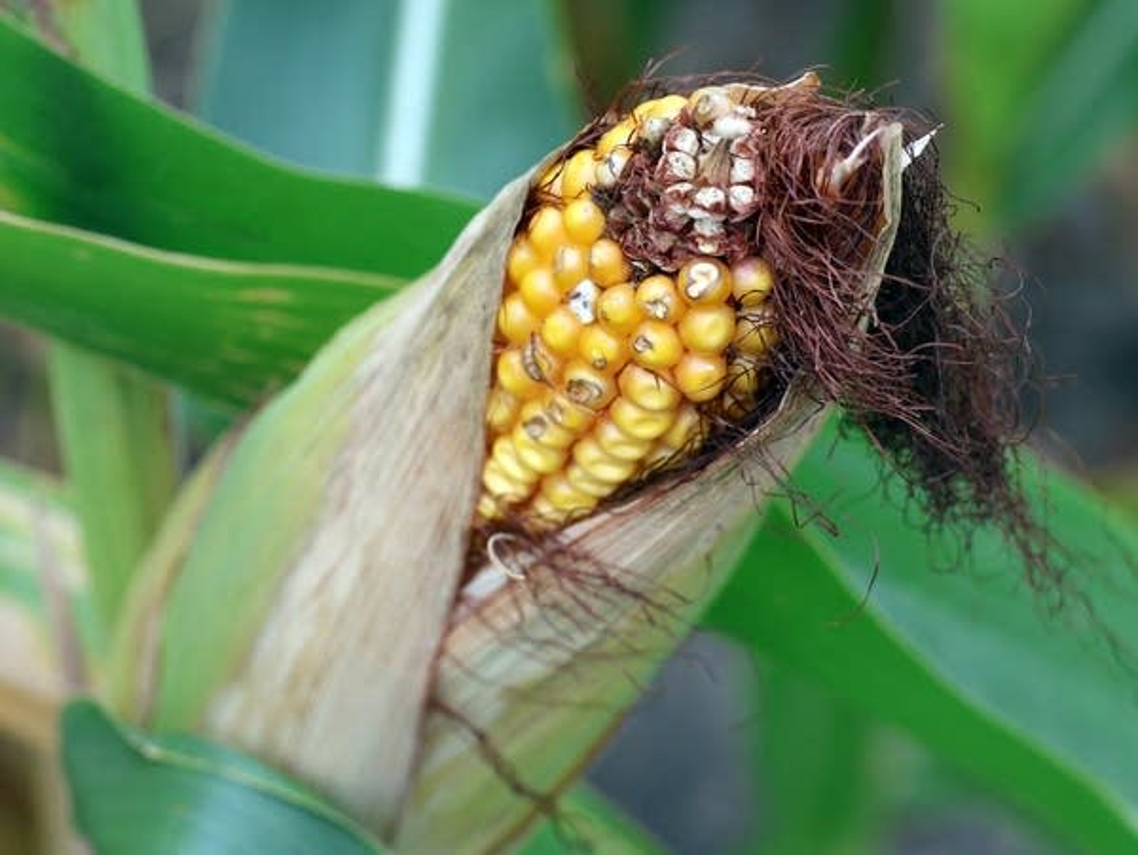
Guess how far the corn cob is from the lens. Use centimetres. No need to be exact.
Roughly 35 cm.
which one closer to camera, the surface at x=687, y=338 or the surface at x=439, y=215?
Closer: the surface at x=687, y=338
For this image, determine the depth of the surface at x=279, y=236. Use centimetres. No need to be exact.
I'd estimate 45 cm.
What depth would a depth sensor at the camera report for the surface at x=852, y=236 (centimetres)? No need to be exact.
34 cm or so.
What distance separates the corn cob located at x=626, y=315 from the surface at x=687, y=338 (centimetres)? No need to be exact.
Estimated: 1 cm.
